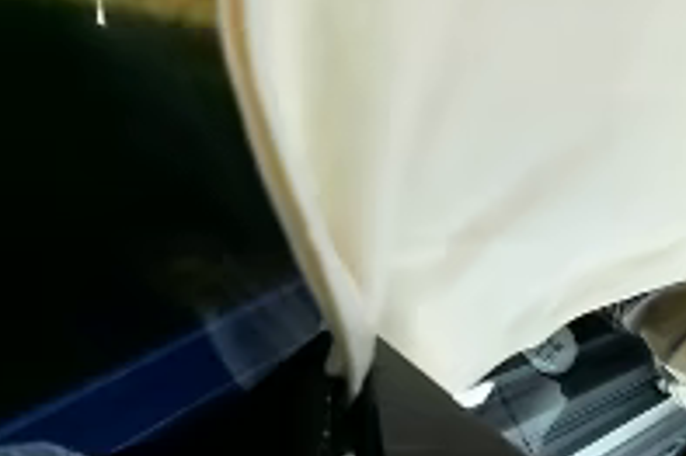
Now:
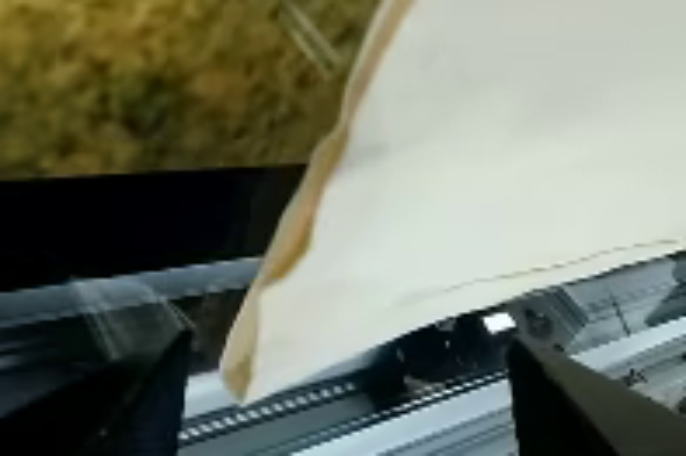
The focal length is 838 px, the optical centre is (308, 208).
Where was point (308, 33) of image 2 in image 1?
moved
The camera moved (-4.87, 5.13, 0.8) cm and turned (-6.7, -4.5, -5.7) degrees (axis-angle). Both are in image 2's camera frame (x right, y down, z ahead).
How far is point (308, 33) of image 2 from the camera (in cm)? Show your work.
Match in image 1: it moved, so can't triangulate
Estimated depth: about 17.6 cm
